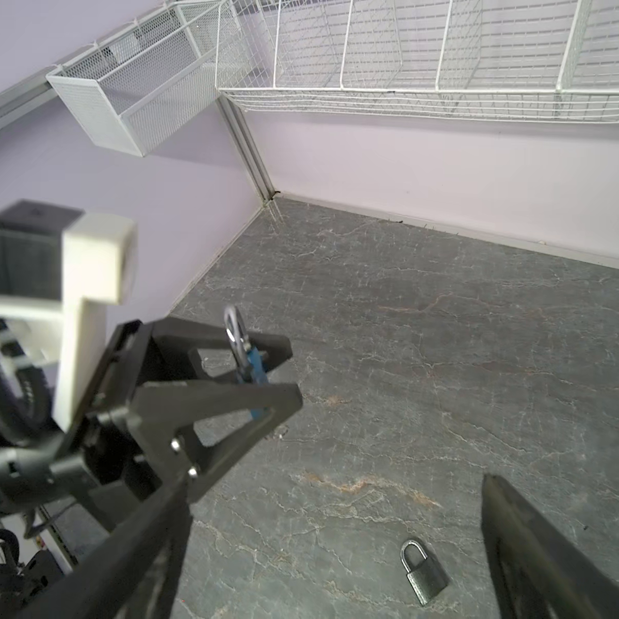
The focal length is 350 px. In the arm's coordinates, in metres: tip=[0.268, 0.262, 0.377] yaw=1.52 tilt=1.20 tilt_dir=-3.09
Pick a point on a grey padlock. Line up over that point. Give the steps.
Grey padlock: at (422, 573)
Going straight down, the gripper lands at: (424, 586)
Error right in the picture ≈ -0.001 m
Error up in the picture ≈ 0.011 m
Picture right, in the arm's axes = (cos(yaw), sin(yaw)) = (cos(1.52), sin(1.52)) = (0.051, 0.999)
Picture up, in the arm's axes = (-sin(yaw), cos(yaw)) = (-0.999, 0.051)
Move = error right × picture right + error up × picture up = -0.001 × (0.051, 0.999) + 0.011 × (-0.999, 0.051) = (-0.011, 0.000) m
Target = tip + move = (0.268, 0.262) + (-0.011, 0.000) = (0.257, 0.262) m
Distance to move = √((-0.011)² + 0.000²) = 0.011 m
Lined up before moving (within 0.02 m)? 0.011 < 0.02, so yes
